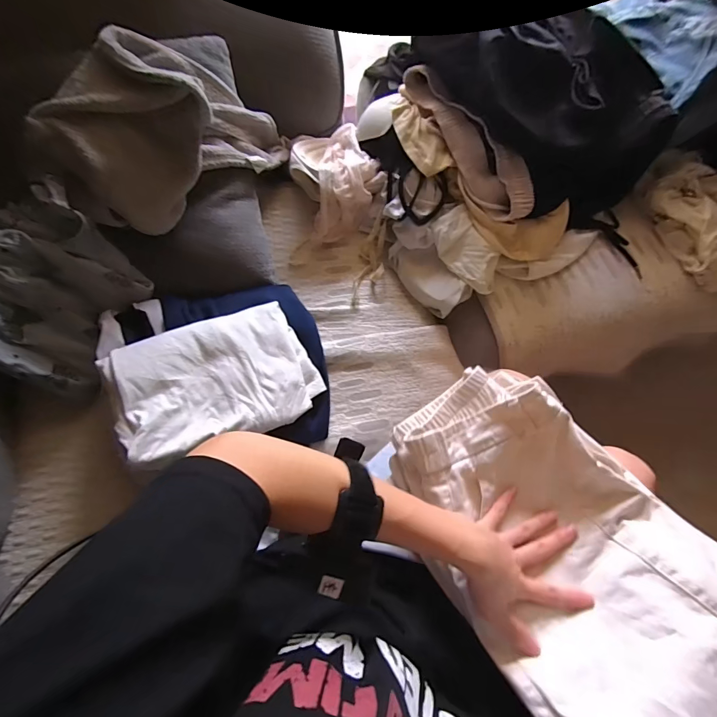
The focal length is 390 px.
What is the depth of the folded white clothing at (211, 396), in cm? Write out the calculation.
Endpoints: (116, 435), (316, 367)
Real span ~ 26.1 cm
Apparent span = sqrt((316 - 116)**2 + (435 - 367)**2) = 211 px
Depth = focal length * real span / apparent span = 390 * 26.1 / 211 = 48.2 cm
